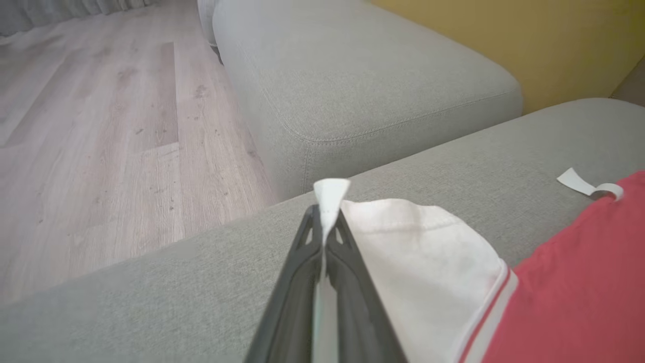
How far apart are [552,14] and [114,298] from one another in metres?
0.834

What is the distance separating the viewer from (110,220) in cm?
69.4

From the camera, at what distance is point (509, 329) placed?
154 millimetres

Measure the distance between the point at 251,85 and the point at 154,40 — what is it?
5.667 feet

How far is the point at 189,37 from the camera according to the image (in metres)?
1.683

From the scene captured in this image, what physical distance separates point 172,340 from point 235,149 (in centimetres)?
78.4

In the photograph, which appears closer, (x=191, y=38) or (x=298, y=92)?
(x=298, y=92)

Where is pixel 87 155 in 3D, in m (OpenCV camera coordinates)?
(-0.871, -0.137, 0.884)

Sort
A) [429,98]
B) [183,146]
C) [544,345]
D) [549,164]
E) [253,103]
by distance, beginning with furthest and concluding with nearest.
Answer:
[183,146] → [253,103] → [429,98] → [549,164] → [544,345]

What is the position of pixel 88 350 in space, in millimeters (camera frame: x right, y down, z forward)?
(-176, 120, 175)

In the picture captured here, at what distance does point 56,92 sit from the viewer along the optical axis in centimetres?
122.8

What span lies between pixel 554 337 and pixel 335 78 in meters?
0.459

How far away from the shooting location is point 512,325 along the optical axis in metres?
0.155

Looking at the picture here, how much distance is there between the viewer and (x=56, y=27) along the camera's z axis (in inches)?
81.63

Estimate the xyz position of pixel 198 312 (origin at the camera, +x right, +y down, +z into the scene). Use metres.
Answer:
(-0.097, 0.095, 0.190)

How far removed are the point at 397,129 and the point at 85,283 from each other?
1.481ft

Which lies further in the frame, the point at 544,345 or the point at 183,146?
the point at 183,146

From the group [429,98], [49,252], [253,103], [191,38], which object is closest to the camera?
[429,98]

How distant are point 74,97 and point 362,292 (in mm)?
1748

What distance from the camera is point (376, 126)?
0.412 meters

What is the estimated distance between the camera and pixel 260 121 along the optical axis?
51.7 cm

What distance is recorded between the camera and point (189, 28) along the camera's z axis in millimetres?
1827

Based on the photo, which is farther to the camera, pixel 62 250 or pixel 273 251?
pixel 62 250
